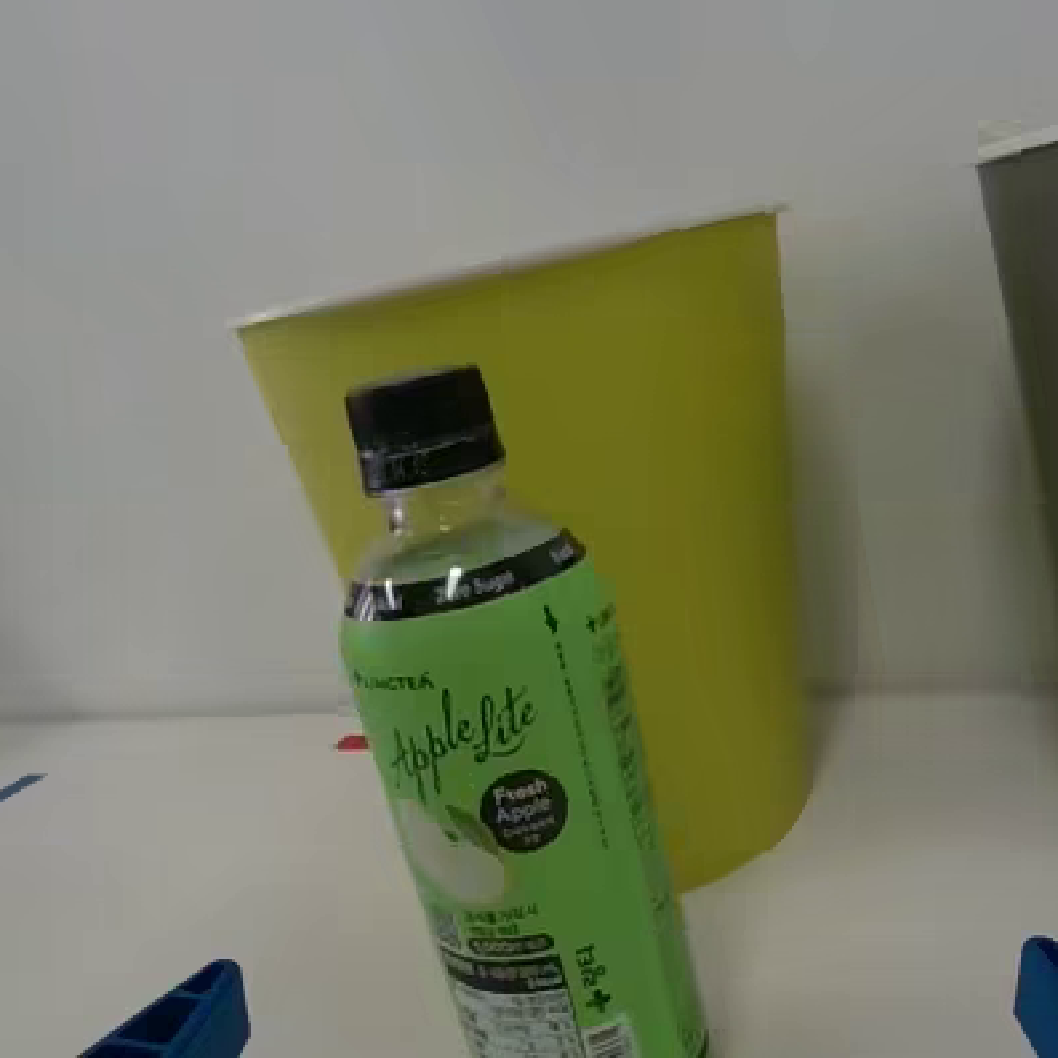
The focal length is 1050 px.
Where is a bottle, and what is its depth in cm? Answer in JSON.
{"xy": [491, 694], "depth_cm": 21.4}
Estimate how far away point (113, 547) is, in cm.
67.2
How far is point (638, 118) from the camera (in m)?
0.440
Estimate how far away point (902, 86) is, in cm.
40.1
